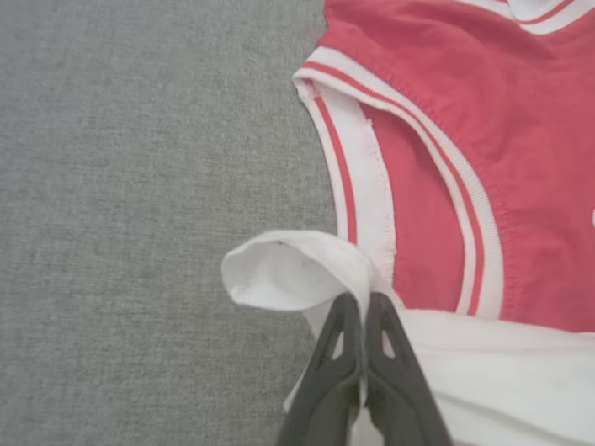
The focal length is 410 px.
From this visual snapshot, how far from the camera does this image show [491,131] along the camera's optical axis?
173 mm

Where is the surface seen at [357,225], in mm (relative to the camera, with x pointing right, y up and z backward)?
(23, -1, -158)

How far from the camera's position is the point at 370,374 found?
75 millimetres

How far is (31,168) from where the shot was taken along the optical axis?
0.528 ft

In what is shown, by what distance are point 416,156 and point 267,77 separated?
73 millimetres

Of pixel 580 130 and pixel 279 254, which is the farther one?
pixel 580 130

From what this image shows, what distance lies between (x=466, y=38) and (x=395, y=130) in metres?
0.058

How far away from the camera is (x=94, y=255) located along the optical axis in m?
0.148

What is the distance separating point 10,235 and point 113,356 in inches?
2.15

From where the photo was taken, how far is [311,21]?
0.685 ft

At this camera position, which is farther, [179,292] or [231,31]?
[231,31]

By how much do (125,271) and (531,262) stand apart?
0.152 meters

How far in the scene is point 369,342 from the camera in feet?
0.267

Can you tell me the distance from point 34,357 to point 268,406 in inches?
2.87

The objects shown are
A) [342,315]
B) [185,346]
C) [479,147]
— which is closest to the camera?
[342,315]

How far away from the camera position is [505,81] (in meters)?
0.187

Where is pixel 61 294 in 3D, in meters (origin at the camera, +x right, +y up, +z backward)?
(-0.075, -0.024, -0.142)

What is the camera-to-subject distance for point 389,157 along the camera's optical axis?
171 millimetres

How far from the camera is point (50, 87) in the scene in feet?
0.584

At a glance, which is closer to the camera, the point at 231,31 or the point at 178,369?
the point at 178,369

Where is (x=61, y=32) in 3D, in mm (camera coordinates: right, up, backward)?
(-97, 79, -192)

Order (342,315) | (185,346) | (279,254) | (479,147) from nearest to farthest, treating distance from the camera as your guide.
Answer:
(342,315) < (279,254) < (185,346) < (479,147)

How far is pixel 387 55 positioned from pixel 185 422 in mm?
169
